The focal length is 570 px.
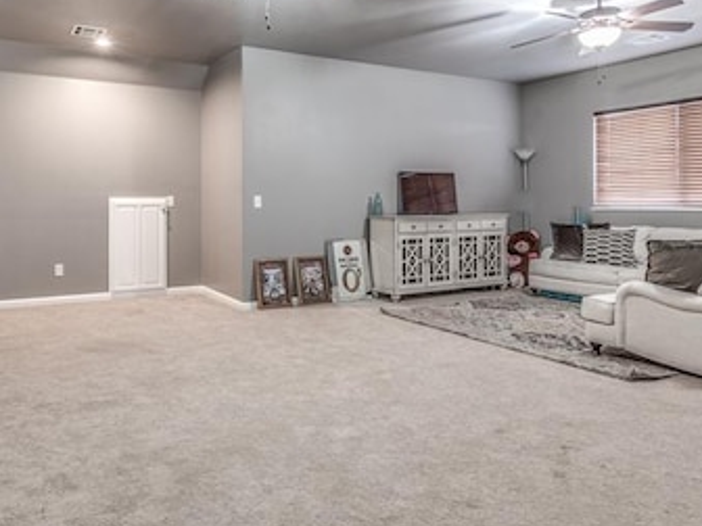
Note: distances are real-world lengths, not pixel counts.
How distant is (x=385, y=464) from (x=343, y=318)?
2803 millimetres

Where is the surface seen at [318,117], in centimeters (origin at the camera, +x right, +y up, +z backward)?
(-36, 154, -592)

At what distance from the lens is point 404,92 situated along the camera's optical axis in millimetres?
6587

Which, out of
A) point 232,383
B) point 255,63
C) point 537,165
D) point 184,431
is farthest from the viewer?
point 537,165

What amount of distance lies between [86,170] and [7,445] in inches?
148

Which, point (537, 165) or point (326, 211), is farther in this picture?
point (537, 165)

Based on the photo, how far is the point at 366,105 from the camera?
6.27 m

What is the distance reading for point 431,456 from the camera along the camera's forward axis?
260 cm

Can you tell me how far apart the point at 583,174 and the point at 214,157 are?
428cm

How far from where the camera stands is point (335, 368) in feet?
12.4

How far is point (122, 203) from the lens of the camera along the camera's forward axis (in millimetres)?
5723

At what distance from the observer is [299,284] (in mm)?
5802

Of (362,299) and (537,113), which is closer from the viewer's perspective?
(362,299)

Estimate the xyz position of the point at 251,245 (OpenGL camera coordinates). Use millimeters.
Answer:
(-991, 184, -5524)

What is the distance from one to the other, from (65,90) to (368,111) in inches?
127

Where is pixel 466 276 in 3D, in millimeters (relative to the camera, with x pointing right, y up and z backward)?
(1205, -112, -6586)

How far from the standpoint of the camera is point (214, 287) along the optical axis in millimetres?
6046

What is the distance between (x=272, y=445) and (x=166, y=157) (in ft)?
13.9

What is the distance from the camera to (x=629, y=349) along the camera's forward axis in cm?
417

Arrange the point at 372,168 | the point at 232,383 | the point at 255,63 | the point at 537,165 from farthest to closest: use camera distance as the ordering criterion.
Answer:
the point at 537,165, the point at 372,168, the point at 255,63, the point at 232,383

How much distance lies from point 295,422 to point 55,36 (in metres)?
4.04

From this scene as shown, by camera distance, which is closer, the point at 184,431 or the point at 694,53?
the point at 184,431

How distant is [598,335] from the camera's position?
4297 mm
